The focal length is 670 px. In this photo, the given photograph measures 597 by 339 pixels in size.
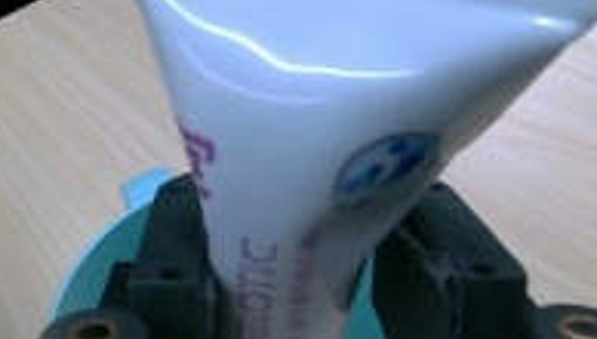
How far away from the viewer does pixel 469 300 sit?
0.077m

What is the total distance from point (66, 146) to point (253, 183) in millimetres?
322

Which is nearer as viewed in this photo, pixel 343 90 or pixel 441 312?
pixel 343 90

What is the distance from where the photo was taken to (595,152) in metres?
0.313

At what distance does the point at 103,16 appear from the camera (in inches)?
18.17

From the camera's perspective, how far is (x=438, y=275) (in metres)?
0.082

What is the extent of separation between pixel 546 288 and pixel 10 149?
0.925 feet

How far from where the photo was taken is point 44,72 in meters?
0.419

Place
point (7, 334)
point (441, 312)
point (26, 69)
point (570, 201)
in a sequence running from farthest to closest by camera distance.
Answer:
point (26, 69) → point (570, 201) → point (7, 334) → point (441, 312)

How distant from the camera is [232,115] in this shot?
0.203ft

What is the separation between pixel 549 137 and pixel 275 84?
0.950ft

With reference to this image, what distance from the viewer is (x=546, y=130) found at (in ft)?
1.070

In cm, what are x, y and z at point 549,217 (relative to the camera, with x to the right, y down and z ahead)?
(10.4, 2.0, 28.8)

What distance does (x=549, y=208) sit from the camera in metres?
0.292

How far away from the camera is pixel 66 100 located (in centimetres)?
39.3

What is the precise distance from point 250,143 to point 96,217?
0.273 metres

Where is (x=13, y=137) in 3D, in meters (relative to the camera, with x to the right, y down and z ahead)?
(-0.164, -0.019, 0.373)

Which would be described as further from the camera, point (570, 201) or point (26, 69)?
point (26, 69)

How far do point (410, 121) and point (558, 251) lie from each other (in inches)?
9.30

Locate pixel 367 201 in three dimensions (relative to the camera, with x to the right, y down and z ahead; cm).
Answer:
(0.7, 0.3, 6.8)

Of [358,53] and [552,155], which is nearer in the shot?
[358,53]

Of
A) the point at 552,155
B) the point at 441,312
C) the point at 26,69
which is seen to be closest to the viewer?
the point at 441,312

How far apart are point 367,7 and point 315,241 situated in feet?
0.081
